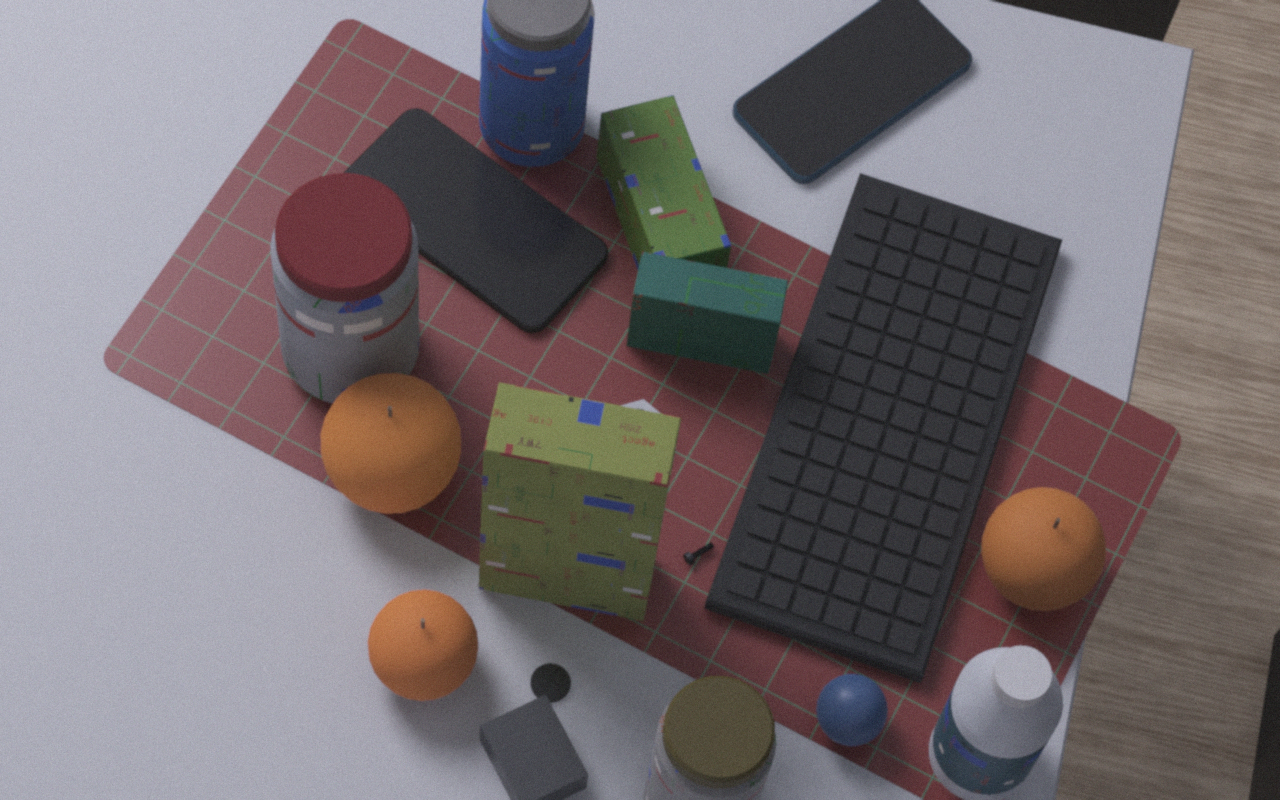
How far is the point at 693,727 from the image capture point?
1.458 meters

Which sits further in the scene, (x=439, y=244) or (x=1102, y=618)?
(x=1102, y=618)

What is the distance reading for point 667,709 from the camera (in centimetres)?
146.3

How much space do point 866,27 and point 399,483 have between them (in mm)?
447

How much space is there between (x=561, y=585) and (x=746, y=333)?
0.187 meters

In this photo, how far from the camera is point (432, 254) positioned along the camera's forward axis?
1.705 meters

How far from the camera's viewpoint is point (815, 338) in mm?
1691

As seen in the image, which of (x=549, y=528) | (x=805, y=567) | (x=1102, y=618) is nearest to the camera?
(x=549, y=528)

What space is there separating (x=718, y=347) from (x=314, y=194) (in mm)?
264

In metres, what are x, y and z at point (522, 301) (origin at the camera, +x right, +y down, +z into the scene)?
(-0.070, -0.059, 1.695)

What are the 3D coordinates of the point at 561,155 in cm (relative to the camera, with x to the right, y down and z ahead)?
(-4.8, -14.9, 173.7)

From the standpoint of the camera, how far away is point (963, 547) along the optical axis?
1.640 metres

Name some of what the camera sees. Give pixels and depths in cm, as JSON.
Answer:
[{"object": "coin", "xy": [550, 682], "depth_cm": 160.0}]

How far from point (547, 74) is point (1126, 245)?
14.93 inches

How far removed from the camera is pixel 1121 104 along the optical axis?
1793 mm

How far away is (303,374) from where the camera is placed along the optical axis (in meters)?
1.644

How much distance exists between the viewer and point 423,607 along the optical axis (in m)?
1.558
